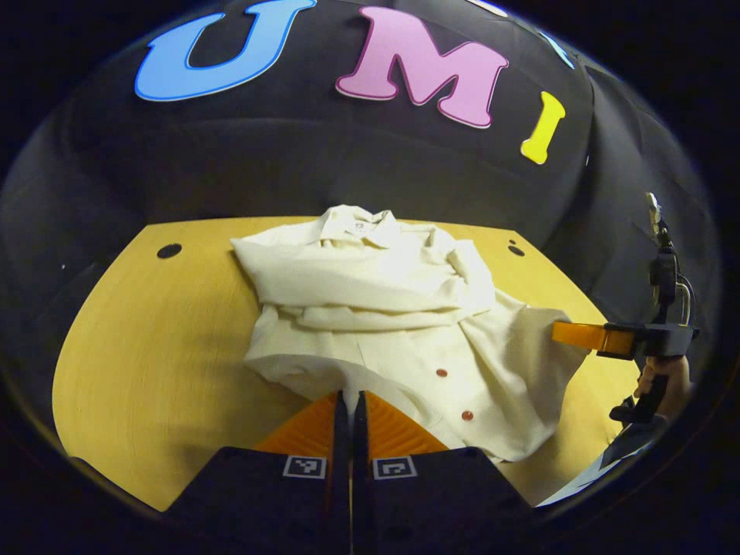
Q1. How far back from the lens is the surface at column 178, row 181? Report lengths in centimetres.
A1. 35.5cm

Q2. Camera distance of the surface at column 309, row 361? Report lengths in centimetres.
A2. 17.2cm

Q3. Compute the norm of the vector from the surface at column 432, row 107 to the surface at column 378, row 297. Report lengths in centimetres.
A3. 43.7cm

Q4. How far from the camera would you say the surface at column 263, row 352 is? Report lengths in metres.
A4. 0.233m

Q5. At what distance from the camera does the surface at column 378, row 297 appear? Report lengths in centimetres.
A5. 29.8cm

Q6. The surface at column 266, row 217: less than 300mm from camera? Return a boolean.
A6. false

